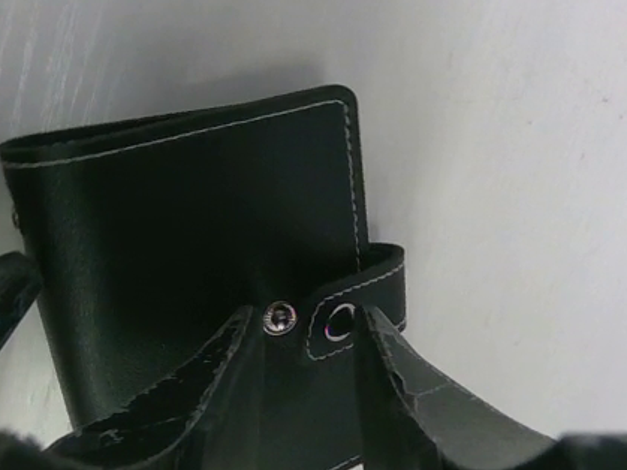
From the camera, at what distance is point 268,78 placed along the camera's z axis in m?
0.151

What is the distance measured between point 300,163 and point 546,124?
0.275ft

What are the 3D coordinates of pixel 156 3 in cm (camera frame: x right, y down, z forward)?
(-3.3, -4.8, 13.6)

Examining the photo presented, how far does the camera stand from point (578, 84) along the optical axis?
0.614ft

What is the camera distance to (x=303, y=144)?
0.472ft

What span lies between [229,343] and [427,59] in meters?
0.093

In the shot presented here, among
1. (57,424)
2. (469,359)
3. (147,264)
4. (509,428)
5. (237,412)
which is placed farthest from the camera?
(469,359)

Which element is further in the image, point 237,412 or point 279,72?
point 279,72

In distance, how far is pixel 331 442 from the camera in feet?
0.571

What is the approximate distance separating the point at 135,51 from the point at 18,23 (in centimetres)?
2.3

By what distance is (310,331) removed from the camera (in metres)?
0.155

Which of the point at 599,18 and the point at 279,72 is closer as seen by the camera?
the point at 279,72

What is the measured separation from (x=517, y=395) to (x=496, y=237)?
61 mm

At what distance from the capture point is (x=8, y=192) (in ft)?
0.445

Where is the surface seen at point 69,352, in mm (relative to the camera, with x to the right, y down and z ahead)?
(-52, 25, 136)

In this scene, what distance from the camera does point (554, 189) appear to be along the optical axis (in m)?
0.196

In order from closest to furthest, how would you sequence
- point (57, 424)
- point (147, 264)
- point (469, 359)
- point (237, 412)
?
point (237, 412), point (147, 264), point (57, 424), point (469, 359)

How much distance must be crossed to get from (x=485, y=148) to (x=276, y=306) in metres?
0.076

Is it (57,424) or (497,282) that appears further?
(497,282)

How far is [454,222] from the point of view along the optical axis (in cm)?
18.5

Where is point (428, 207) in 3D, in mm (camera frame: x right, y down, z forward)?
(32, -8, 180)

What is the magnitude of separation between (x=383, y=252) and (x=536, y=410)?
0.100 m

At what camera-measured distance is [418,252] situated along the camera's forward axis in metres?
0.183
